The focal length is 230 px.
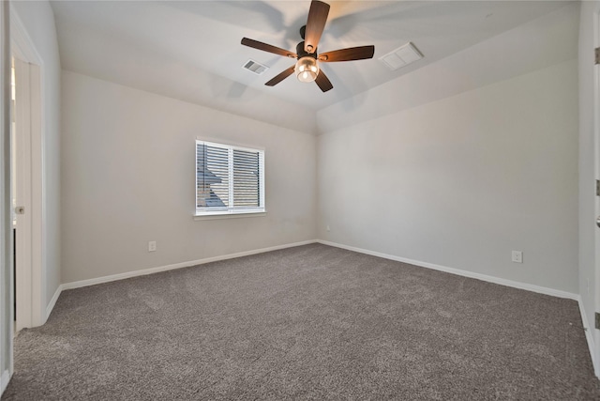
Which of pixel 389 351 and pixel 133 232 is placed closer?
pixel 389 351

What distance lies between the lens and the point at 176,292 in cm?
250

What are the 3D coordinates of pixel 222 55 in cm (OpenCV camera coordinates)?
(-92, -172, 274)

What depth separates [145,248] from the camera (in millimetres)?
3062

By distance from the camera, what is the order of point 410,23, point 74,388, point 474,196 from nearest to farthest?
point 74,388 → point 410,23 → point 474,196

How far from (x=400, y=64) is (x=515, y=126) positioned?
1.50 metres

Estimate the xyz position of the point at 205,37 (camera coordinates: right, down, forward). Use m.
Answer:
(-1.00, -1.72, 2.42)

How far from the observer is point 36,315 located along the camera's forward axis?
5.95 ft

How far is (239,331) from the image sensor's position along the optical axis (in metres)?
1.78

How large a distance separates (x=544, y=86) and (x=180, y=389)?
4142mm

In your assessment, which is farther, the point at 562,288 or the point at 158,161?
the point at 158,161

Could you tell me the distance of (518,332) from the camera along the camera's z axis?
1.75 m

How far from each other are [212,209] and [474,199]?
376cm

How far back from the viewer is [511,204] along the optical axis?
2668mm

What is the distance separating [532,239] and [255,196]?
3.88m

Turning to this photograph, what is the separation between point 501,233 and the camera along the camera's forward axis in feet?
9.00

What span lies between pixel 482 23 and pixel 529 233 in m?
2.25

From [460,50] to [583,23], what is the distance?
909 millimetres

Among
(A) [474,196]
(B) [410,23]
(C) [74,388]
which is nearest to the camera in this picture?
(C) [74,388]

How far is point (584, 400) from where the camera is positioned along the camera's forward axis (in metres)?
1.17

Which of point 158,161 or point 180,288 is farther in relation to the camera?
point 158,161

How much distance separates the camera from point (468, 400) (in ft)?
3.84

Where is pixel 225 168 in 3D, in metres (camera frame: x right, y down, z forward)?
(-1.26, -0.54, 3.89)
